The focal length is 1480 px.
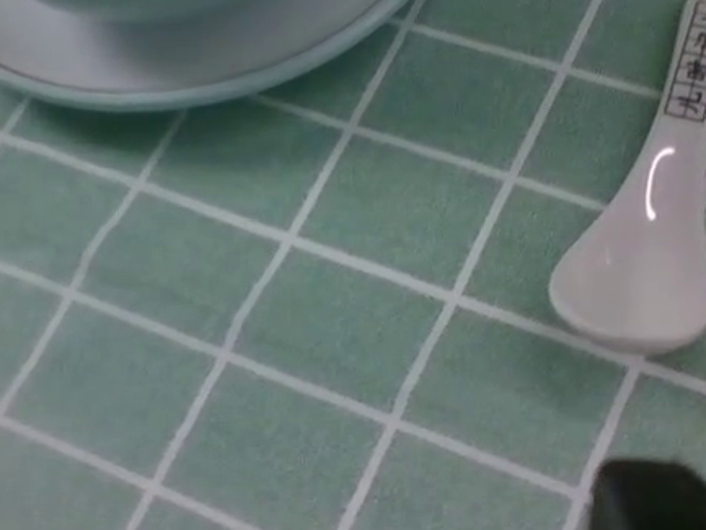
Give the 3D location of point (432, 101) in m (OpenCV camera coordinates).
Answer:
(0.023, -0.046, 0.420)

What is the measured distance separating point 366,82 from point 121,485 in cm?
13.6

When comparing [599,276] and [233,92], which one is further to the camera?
[233,92]

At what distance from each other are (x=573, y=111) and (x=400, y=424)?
0.10 meters

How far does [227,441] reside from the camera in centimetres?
37.5

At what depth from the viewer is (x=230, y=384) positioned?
0.38 m

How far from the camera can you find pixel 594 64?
42.0 cm

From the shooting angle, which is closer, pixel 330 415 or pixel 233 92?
pixel 330 415

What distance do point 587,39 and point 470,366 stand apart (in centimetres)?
10.8

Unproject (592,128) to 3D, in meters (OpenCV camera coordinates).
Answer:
(0.066, -0.038, 0.410)

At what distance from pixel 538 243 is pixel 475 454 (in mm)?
61

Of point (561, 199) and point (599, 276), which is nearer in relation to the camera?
point (599, 276)

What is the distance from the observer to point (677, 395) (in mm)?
369

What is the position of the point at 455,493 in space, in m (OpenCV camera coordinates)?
(0.024, 0.055, 0.362)

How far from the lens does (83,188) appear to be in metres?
0.42

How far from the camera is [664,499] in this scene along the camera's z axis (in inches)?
3.98

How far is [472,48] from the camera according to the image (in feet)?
1.40

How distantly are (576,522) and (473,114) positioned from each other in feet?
0.40

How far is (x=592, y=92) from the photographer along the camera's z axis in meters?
0.41

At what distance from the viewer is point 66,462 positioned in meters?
0.38

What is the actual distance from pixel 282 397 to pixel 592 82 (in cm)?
12.6
